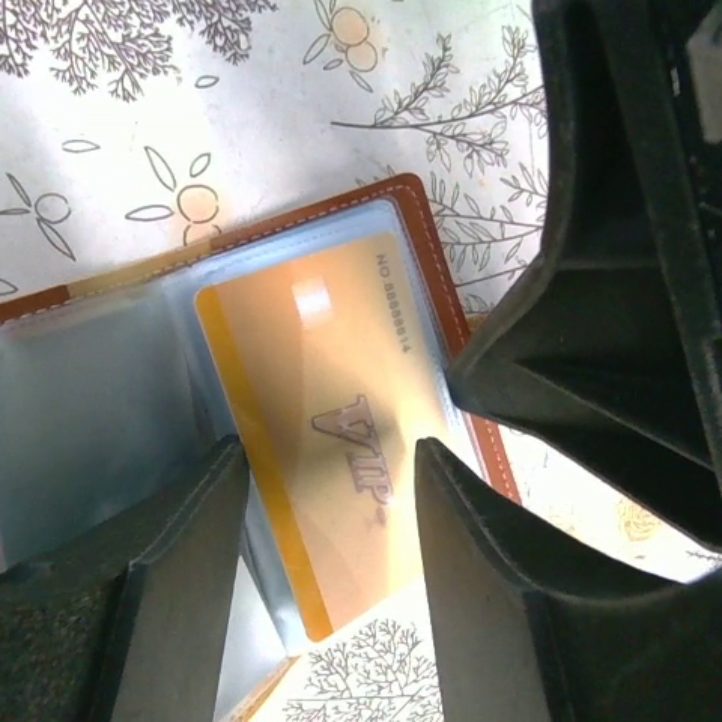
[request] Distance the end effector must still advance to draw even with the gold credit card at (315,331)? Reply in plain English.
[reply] The fingertips would draw even with the gold credit card at (315,331) after a forward move of 0.019 meters.
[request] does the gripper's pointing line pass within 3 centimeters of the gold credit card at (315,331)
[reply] Yep.
